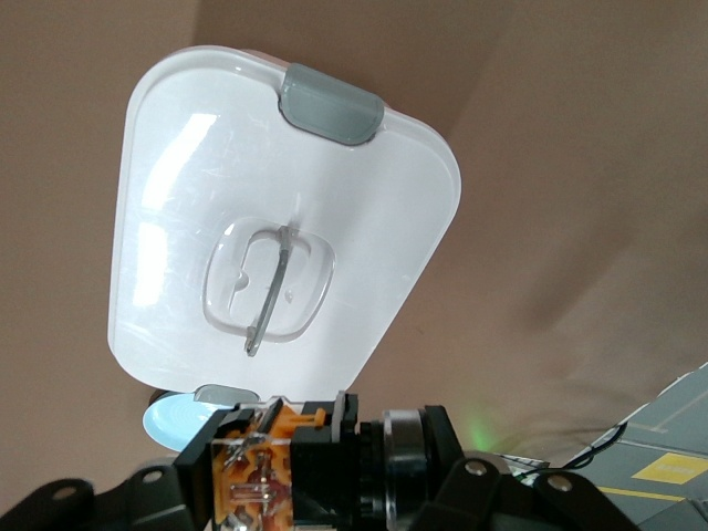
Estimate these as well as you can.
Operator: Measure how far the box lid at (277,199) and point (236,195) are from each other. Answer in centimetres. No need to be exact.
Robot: 3 cm.
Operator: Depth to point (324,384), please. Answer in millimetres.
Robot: 437 mm.
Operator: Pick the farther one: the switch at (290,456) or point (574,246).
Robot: Point (574,246).
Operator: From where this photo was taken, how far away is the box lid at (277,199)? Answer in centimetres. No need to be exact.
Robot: 30 cm.
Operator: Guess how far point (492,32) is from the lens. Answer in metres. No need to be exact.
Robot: 0.39 m.
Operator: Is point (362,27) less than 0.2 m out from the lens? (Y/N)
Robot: N.
